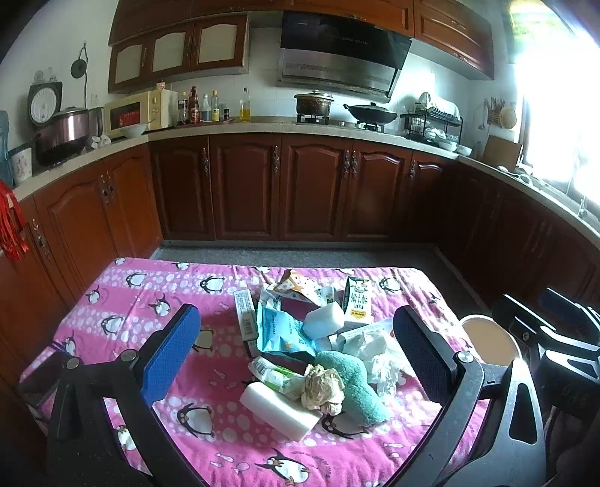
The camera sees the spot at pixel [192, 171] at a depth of 117.5cm.
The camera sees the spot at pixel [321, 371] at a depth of 23.9cm.
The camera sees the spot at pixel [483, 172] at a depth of 101.5cm.
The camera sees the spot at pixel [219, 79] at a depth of 132.8cm.
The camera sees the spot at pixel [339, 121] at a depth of 148.2cm.
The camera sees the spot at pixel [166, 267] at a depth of 47.8cm.
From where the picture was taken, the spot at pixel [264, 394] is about 22.2cm away.
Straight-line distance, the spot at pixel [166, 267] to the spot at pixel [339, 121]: 150.8cm.
